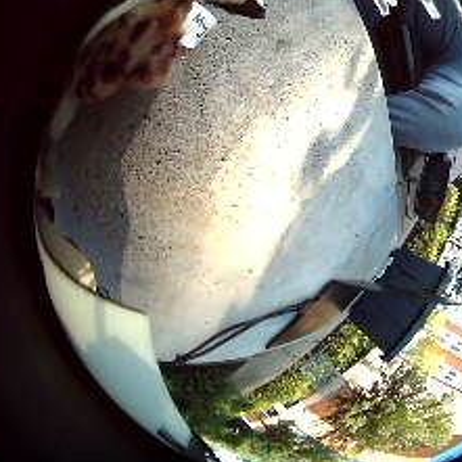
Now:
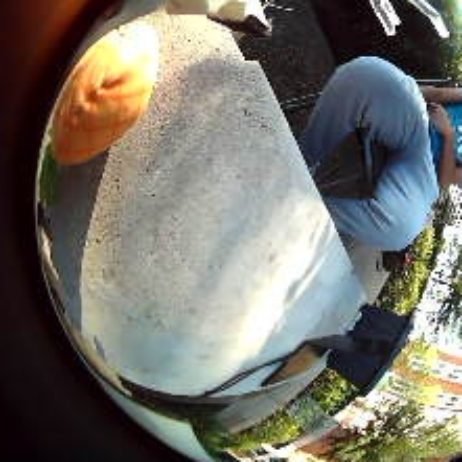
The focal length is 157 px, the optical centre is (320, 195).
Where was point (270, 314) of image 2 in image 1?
[275, 196]
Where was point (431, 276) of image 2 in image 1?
[450, 241]
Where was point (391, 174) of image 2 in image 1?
[438, 72]
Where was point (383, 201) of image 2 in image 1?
[435, 87]
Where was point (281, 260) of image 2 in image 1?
[303, 63]
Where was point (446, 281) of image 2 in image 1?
out of view
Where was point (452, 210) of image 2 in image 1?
out of view
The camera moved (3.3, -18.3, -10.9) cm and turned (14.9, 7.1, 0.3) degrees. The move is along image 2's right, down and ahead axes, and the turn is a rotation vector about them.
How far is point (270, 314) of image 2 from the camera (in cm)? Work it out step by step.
Match in image 1: (275, 196)
Lens distortion: too large to triangulate
Estimated depth ≈ 24.0 cm
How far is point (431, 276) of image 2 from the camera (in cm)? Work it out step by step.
Match in image 1: (450, 241)
Lens distortion: too large to triangulate
Estimated depth ≈ 398.4 cm
